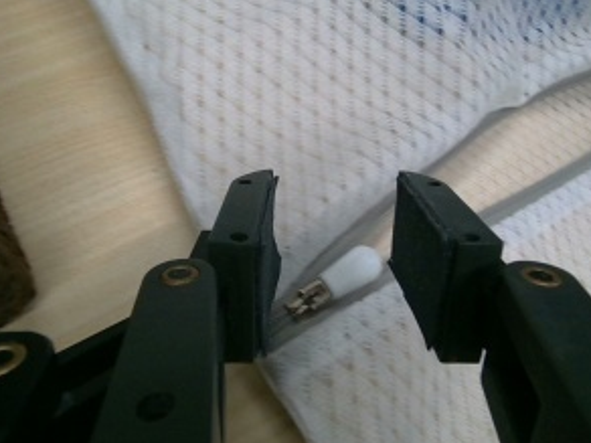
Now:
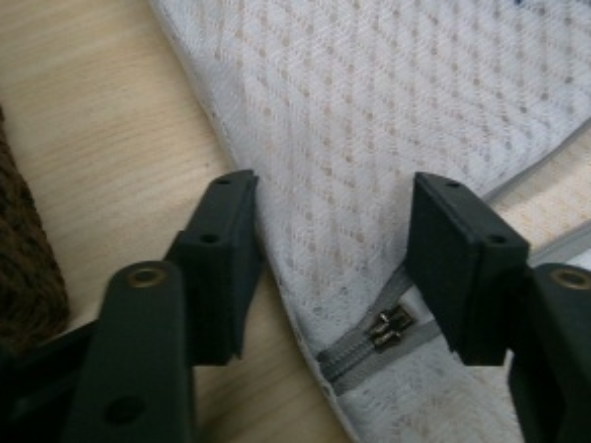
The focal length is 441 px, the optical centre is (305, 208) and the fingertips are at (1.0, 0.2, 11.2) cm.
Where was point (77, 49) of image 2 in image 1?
[38, 70]
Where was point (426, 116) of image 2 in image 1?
[344, 122]
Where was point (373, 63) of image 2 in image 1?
[297, 80]
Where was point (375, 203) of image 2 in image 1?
[304, 201]
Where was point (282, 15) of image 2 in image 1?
[216, 45]
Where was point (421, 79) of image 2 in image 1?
[340, 91]
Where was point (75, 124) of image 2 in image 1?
[38, 135]
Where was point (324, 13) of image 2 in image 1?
[252, 40]
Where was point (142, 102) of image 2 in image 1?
[98, 116]
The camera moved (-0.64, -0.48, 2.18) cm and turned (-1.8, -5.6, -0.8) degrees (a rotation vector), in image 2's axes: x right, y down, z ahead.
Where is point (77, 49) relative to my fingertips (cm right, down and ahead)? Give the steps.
Match in image 1: (38, 70)
Lens distortion: small, but there's too little parallax to triangulate reliably
Depth ≈ 12.6 cm
Right of the camera = (x - centre x) × depth / focal length = (77 - 305) × 12.6 / 441 = -6.5 cm
Down from the camera = (y - centre y) × depth / focal length = (49 - 208) × 12.6 / 441 = -4.5 cm
From the fingertips = (right, down, depth) - fingertips = (-6.5, -4.5, 12.6) - (1.0, 0.2, 11.2) = (-7.5, -4.7, 1.4) cm
Would the fingertips close on that exact spot? no
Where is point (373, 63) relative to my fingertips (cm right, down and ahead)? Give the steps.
Match in image 1: (297, 80)
Lens distortion: small
Without the rotation = (297, 80) rotated by (1.8, 5.6, 0.8) degrees = (342, 65)
Parallax in x = 342 - 373 = -31 px
Pixels from centre = 342 - 305 = 37 px
Depth = (focal length × move right - pixels from centre × move ahead) / parallax = (441 × (-0.64) - 37 × 2.18) / (-31) = (-282.24 - 80.66) / (-31) = -362.9 / (-31) = 11.7 cm
Right of the camera = (x - centre x) × depth / focal length = (373 - 305) × 11.7 / 441 = 1.8 cm
Down from the camera = (y - centre y) × depth / focal length = (63 - 208) × 11.7 / 441 = -3.8 cm
From the fingertips = (right, down, depth) - fingertips = (1.8, -3.8, 11.7) - (1.0, 0.2, 11.2) = (0.8, -4.0, 0.5) cm
Would the fingertips close on that exact spot? no
